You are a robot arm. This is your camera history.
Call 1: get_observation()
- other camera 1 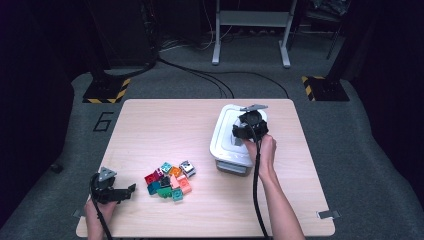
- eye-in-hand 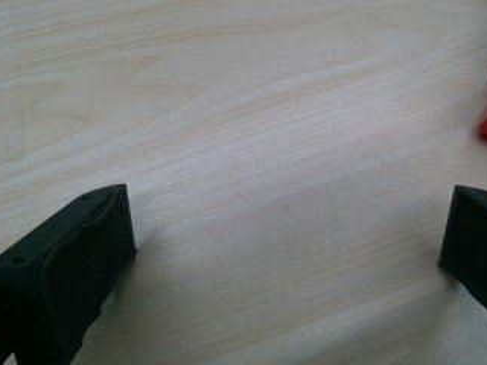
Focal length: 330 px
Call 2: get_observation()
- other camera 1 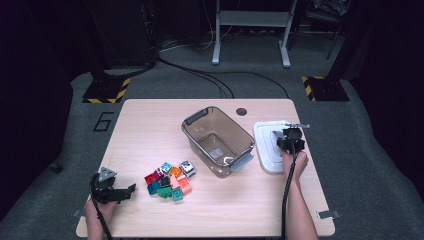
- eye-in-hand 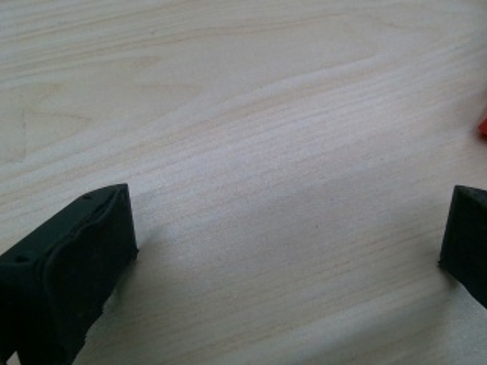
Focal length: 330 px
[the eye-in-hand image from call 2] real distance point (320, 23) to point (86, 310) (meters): 0.137
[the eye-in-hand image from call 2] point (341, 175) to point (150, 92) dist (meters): 0.079
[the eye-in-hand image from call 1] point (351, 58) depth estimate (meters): 0.132
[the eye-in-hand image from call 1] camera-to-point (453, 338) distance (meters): 0.087
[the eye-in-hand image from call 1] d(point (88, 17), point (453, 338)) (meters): 0.183
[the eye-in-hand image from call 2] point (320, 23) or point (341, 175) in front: point (341, 175)
